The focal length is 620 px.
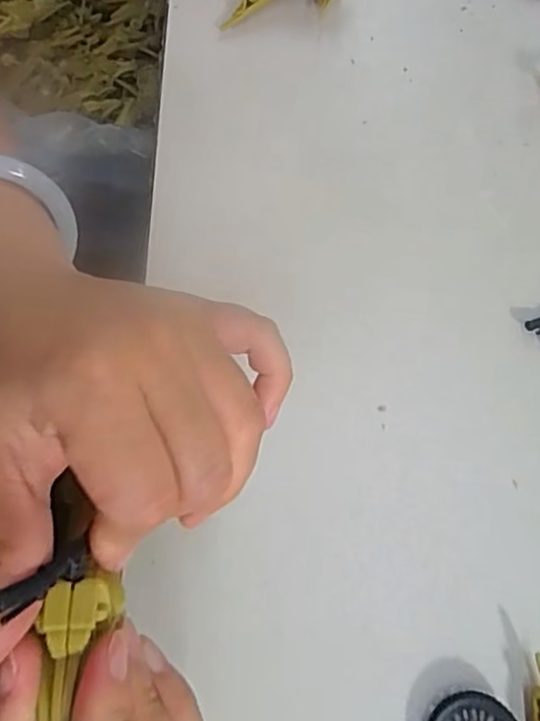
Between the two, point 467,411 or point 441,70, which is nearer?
point 467,411

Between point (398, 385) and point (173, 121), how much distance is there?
0.196 m

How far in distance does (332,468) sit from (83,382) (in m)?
0.167

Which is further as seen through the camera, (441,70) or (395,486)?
(441,70)

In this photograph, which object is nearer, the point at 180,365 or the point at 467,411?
the point at 180,365

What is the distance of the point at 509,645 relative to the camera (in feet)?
0.908

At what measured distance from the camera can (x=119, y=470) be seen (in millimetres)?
158

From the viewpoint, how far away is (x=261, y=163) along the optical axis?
34.2 cm

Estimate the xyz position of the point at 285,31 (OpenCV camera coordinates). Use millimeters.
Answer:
(10, -214, 373)

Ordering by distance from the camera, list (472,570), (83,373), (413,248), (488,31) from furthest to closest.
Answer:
1. (488,31)
2. (413,248)
3. (472,570)
4. (83,373)

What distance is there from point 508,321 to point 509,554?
0.108 m

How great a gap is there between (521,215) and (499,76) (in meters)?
0.099

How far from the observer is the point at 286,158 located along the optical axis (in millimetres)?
342

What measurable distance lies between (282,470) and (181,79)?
0.234m

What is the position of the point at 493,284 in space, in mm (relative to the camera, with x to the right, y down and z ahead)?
(117, -40, 316)

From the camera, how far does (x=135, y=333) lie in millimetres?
167

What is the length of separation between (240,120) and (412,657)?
0.921 ft

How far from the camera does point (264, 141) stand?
0.346 metres

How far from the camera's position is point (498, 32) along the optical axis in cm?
36.0

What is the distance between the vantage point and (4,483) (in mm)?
175

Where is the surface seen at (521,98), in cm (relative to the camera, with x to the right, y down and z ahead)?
(15.3, -15.8, 34.4)

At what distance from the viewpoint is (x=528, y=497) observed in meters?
0.291

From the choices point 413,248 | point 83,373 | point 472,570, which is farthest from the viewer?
point 413,248
